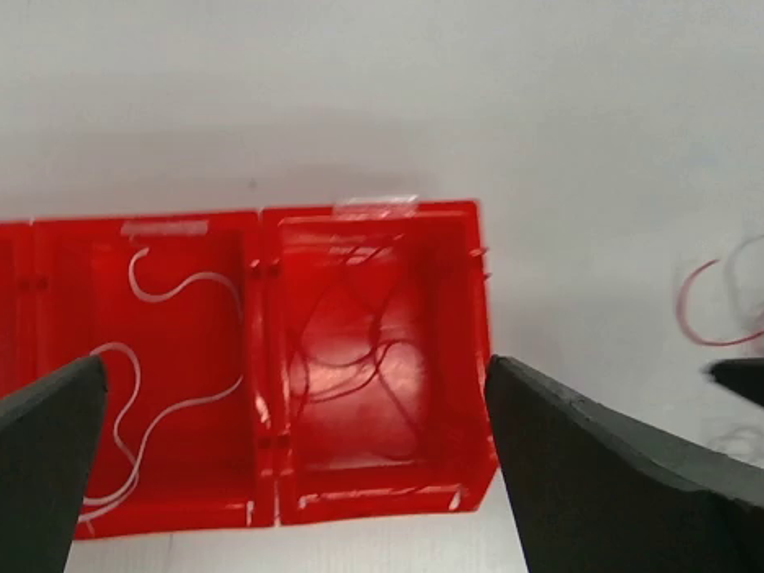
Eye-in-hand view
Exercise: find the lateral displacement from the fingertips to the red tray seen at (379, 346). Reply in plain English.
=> The side offset from the fingertips to the red tray seen at (379, 346) works out to 5.2 cm to the right.
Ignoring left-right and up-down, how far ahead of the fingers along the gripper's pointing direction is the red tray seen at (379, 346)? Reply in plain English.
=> The forward distance from the fingertips along the gripper's axis to the red tray seen at (379, 346) is 15.6 cm.
